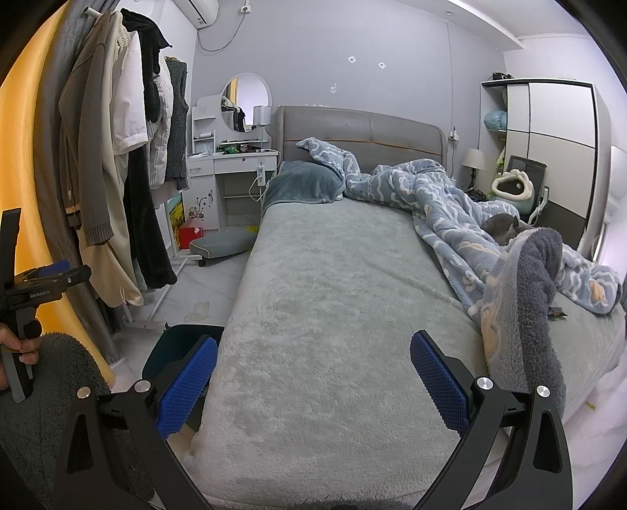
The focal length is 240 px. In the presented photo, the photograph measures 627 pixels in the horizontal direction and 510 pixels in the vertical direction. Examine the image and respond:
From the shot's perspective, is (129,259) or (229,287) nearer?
(129,259)

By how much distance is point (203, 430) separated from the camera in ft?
0.71

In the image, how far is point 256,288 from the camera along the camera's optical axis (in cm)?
49.0

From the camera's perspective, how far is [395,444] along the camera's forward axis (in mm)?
192

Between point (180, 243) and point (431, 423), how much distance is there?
185.9 cm

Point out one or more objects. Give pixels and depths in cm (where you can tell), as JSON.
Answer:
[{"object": "blue patterned blanket", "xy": [451, 204], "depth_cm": 79.3}, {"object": "white dresser", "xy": [231, 173]}, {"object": "grey bed", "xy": [333, 314], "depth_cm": 40.8}, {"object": "grey cat", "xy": [500, 228], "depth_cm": 66.9}, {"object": "grey floor cushion", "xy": [221, 245], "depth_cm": 149.9}]

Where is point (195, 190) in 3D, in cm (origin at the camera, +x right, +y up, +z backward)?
(-90.8, 57.1, -164.8)

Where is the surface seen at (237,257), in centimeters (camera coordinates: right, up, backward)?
(-50.4, 4.2, -155.9)

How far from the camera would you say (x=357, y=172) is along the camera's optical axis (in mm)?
1362

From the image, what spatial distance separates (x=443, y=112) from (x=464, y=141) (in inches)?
15.64

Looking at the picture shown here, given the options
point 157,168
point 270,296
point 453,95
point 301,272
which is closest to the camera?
point 270,296

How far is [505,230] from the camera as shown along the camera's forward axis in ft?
2.11

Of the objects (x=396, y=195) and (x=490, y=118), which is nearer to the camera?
(x=396, y=195)

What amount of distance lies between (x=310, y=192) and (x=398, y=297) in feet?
2.86

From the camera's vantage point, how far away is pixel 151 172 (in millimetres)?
912

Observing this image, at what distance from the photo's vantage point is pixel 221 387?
0.894ft

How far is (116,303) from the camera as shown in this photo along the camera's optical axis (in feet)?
2.03

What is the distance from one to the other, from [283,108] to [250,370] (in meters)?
1.97
